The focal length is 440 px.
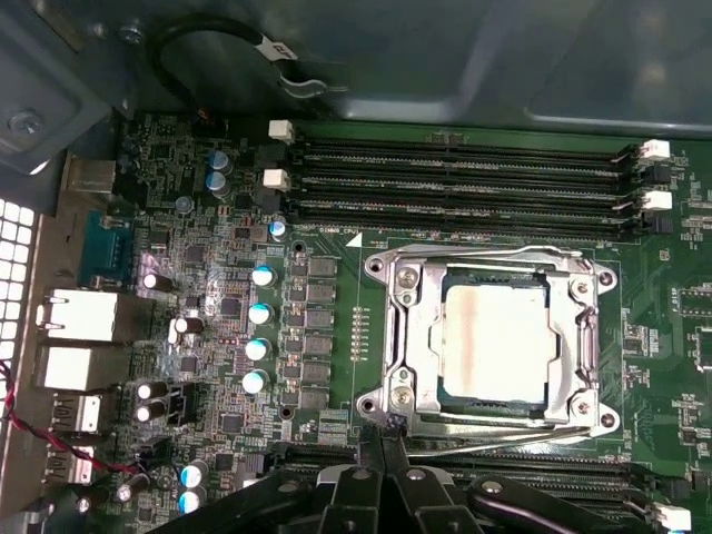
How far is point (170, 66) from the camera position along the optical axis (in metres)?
0.157

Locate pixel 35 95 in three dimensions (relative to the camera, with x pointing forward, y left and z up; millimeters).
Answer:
(117, 86, 48)

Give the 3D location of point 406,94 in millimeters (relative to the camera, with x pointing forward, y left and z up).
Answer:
(176, -21, 72)

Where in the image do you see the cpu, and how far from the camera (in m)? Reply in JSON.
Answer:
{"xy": [495, 340], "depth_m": 0.171}

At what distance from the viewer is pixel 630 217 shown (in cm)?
17.7

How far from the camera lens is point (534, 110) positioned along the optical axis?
0.586 ft

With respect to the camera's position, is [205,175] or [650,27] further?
[205,175]

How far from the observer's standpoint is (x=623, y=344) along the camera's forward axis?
178mm

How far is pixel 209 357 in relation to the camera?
179 mm

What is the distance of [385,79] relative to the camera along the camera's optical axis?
0.168 m

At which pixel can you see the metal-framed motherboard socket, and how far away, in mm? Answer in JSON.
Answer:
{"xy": [401, 367], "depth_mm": 174}

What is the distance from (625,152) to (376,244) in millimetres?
108

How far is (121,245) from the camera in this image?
0.182 m

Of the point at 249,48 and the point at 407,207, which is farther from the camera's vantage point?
the point at 407,207

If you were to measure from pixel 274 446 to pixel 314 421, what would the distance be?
18mm

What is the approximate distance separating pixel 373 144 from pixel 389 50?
1.70 inches

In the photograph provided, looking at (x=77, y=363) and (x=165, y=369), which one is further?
(x=165, y=369)

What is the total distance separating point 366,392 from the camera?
0.577ft

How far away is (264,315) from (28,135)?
9.4cm
